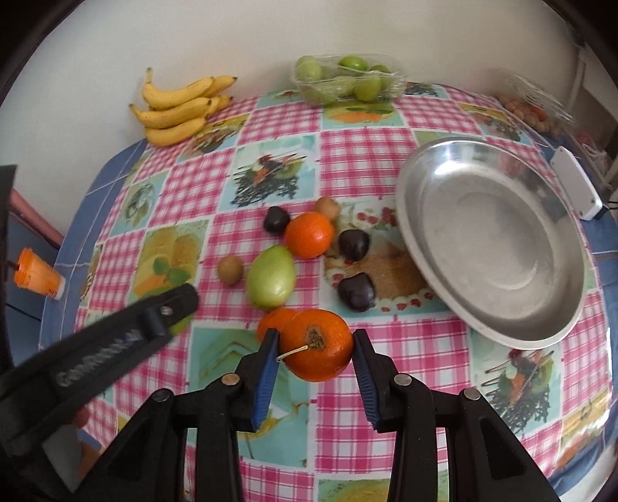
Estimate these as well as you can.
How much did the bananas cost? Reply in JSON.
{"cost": null, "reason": "can't tell from the photo"}
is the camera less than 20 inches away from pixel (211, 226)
Yes
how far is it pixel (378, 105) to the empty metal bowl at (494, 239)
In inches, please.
10.5 inches
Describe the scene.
A black two-fingered gripper reaches over a table covered with a patchwork-patterned cloth, with a round orange fruit between its fingertips. Other fruits and small round items lie in the middle of the table, with a large shiny metal bowl to the right. Bananas and a clear container of green fruit sit at the back near a pale wall.
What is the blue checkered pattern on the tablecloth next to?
The checks are pink and white, not blue; they're next to food pictures.
